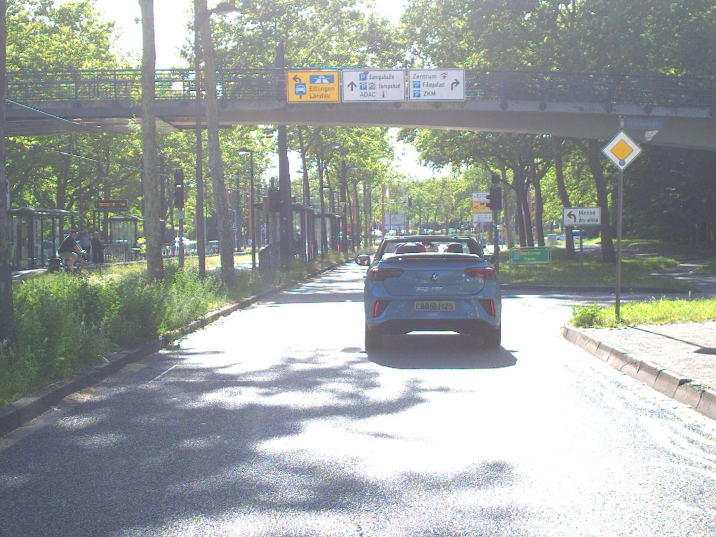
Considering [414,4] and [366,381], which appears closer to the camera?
[366,381]

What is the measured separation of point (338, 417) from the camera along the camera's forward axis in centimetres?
1333

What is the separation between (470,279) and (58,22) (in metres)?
46.1

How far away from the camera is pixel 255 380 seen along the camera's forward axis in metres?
16.6

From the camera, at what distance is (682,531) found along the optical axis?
826 cm

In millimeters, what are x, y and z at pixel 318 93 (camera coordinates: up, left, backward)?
(5421, 1228, -50679)

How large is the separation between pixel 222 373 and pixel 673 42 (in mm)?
42236

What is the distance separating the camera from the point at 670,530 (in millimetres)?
8391

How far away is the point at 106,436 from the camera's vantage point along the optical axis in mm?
12175

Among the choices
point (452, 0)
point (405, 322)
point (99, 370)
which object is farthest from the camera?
point (452, 0)

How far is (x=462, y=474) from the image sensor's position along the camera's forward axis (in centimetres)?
1014

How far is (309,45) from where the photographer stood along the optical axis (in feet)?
198

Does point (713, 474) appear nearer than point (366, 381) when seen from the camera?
Yes

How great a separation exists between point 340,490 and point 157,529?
159 centimetres

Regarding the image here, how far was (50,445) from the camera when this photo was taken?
11590 mm

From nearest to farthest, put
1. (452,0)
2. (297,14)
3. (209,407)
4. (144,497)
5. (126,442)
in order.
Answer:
1. (144,497)
2. (126,442)
3. (209,407)
4. (297,14)
5. (452,0)

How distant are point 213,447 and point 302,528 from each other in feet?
10.6

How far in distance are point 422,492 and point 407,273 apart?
10.6 metres

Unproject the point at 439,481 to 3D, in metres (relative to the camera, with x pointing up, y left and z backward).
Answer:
(-1.29, -0.50, -9.97)

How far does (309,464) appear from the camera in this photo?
10.6 meters

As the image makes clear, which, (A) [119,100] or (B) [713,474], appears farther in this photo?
(A) [119,100]

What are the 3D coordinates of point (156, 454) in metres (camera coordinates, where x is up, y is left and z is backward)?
(-1.27, 1.39, -11.18)

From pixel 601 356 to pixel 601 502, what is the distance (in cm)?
1050
